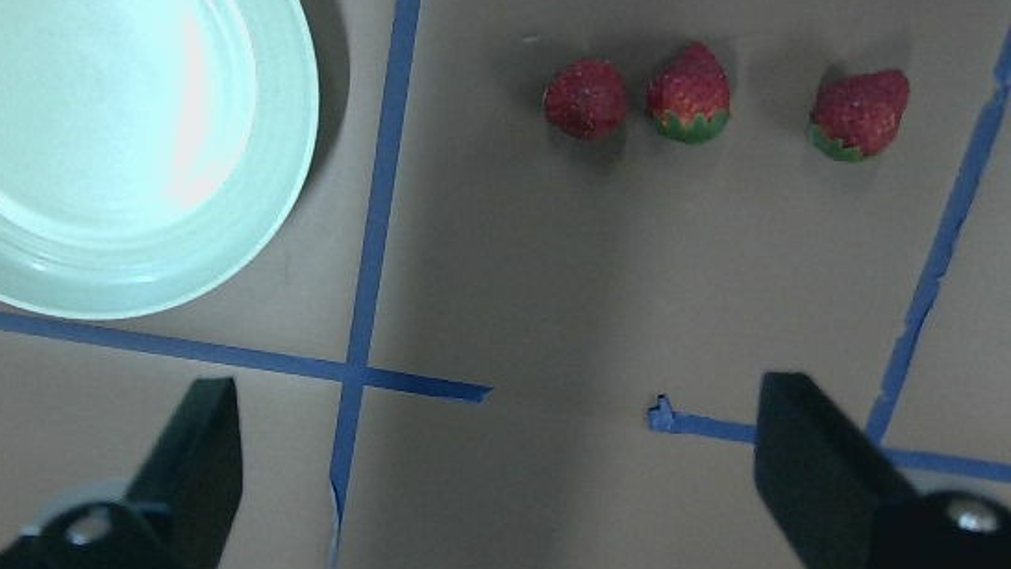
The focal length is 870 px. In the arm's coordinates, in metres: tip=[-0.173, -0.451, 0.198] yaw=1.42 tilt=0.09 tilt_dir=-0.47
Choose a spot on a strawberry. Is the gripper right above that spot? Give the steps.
Strawberry: pixel (687, 102)
Going straight down, the gripper lands at: (486, 140)
Offset right in the picture: about 0.074 m
Offset up in the picture: about 0.020 m
Picture right, in the arm's axes = (cos(yaw), sin(yaw)) = (cos(1.42), sin(1.42)) = (0.150, 0.989)
Picture up, in the arm's axes = (-sin(yaw), cos(yaw)) = (-0.989, 0.150)
Move = offset right * picture right + offset up * picture up = 0.074 * (0.150, 0.989) + 0.020 * (-0.989, 0.150) = (-0.009, 0.076) m
New position = tip + move = (-0.173, -0.451) + (-0.009, 0.076) = (-0.182, -0.375) m
Length of the move = sqrt((-0.009)^2 + 0.076^2) = 0.077 m
Lined up (within 0.02 m)? 0.077 >= 0.02, so no
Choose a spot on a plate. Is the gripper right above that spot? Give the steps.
Plate: pixel (74, 93)
Going straight down, the gripper lands at: (486, 140)
Offset right in the picture: about -0.167 m
Offset up in the picture: about 0.022 m
Picture right, in the arm's axes = (cos(yaw), sin(yaw)) = (cos(1.42), sin(1.42)) = (0.150, 0.989)
Picture up, in the arm's axes = (-sin(yaw), cos(yaw)) = (-0.989, 0.150)
Move = offset right * picture right + offset up * picture up = -0.167 * (0.150, 0.989) + 0.022 * (-0.989, 0.150) = (-0.047, -0.162) m
New position = tip + move = (-0.173, -0.451) + (-0.047, -0.162) = (-0.220, -0.613) m
Length of the move = sqrt((-0.047)^2 + (-0.162)^2) = 0.169 m
Lined up (within 0.02 m)? 0.169 >= 0.02, so no
